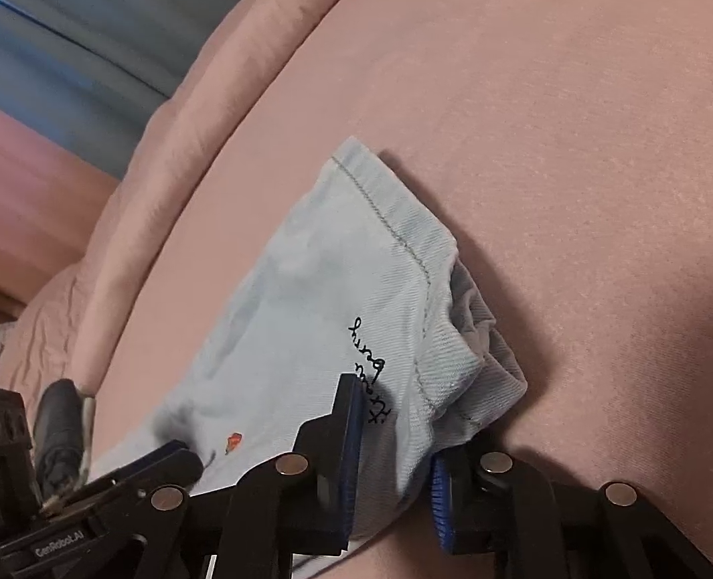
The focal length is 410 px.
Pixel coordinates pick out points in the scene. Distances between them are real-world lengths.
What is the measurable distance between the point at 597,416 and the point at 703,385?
2.7cm

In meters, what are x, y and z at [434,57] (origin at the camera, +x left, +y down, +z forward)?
(-0.041, -0.125, 0.194)

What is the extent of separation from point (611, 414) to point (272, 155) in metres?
0.32

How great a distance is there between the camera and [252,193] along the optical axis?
0.33 meters

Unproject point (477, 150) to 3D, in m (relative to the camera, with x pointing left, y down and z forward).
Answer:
(-0.045, -0.052, 0.144)

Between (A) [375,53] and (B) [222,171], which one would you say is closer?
(A) [375,53]

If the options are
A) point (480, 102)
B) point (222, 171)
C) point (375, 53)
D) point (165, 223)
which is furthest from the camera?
point (165, 223)

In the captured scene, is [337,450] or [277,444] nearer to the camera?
[337,450]

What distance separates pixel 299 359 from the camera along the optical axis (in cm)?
17.5

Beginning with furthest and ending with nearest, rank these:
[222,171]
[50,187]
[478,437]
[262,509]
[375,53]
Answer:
1. [50,187]
2. [222,171]
3. [375,53]
4. [478,437]
5. [262,509]

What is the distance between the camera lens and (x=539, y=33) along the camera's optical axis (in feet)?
0.45

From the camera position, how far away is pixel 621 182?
0.09 metres

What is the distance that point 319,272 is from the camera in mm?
178

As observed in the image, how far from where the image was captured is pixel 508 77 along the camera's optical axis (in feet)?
0.47

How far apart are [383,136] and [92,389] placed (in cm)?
78.4

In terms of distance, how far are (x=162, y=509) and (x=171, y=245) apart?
516mm

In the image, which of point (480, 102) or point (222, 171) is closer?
point (480, 102)

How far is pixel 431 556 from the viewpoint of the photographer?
0.10 m

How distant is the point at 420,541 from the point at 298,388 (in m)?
0.08

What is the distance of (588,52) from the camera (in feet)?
0.37

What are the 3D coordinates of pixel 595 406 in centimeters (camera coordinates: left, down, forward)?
(-5.6, 2.9, 8.3)

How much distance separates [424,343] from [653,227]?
67 millimetres

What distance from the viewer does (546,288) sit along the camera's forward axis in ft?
0.34
